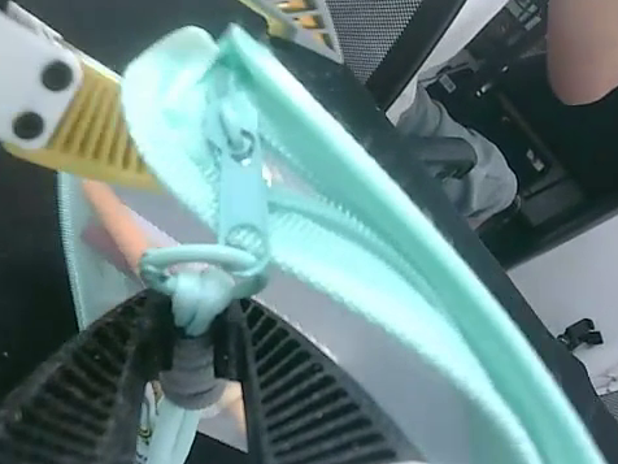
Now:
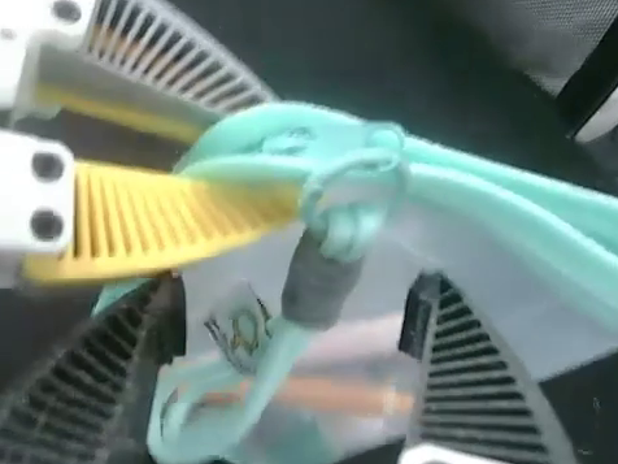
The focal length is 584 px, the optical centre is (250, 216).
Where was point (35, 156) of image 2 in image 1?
moved
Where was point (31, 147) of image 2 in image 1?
moved
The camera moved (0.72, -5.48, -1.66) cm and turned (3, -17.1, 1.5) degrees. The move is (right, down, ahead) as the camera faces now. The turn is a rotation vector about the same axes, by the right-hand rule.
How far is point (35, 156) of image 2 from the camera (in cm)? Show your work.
In image 1: it moved, so can't triangulate
Depth ≈ 11.0 cm
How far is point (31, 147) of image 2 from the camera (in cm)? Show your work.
In image 1: it moved, so can't triangulate
Depth ≈ 10.9 cm
